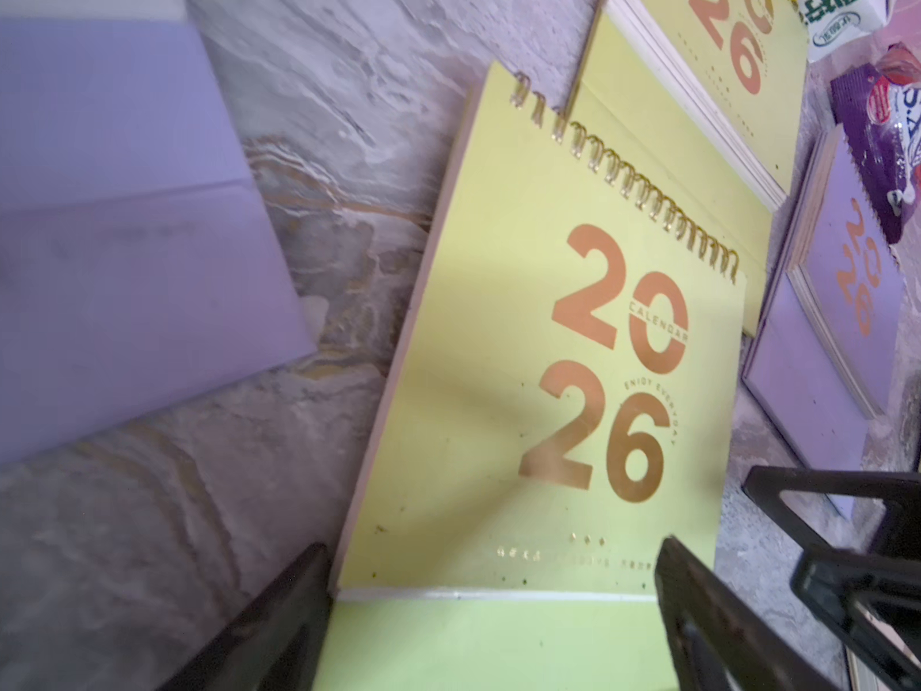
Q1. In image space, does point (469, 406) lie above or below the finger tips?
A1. above

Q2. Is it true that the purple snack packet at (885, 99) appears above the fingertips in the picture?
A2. yes

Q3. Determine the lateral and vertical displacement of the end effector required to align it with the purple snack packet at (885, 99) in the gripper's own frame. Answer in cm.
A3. 29.4 to the right, 10.8 up

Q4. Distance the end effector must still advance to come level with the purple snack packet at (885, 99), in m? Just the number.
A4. 0.273

